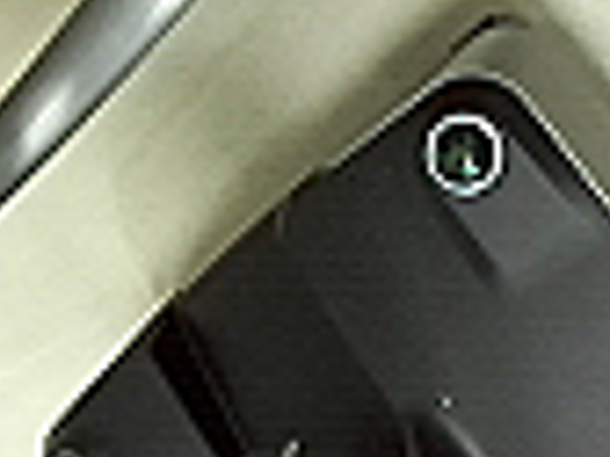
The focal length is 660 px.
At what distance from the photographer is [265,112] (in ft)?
2.683

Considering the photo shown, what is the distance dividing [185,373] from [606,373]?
15.49 inches

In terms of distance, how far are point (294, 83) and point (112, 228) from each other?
1.217 ft

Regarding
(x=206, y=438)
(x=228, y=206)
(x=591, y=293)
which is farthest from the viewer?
(x=228, y=206)

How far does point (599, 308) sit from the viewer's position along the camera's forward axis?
0.408 m

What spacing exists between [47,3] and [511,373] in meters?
0.794

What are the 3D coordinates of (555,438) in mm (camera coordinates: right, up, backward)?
(173, -146, -441)

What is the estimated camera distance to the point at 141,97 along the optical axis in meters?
0.898

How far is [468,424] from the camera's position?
0.476m

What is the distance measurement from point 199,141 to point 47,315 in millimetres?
434

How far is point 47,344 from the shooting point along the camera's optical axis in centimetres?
113.0

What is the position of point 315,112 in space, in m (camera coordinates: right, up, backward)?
(0.014, 0.140, -0.786)

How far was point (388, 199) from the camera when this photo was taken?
473mm

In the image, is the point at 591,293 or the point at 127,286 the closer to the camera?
the point at 591,293

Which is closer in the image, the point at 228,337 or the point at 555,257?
the point at 555,257

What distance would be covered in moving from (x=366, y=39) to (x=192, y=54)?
0.237 m

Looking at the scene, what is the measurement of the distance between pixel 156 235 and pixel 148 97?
0.633 feet

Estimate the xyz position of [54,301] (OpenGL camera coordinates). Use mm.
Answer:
(-383, -111, -1091)

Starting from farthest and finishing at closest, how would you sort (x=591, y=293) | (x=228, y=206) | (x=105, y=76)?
(x=228, y=206) → (x=591, y=293) → (x=105, y=76)

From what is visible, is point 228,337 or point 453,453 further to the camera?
point 228,337

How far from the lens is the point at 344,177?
489 millimetres

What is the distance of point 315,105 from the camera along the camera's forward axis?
30.84 inches

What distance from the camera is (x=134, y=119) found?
0.914 m
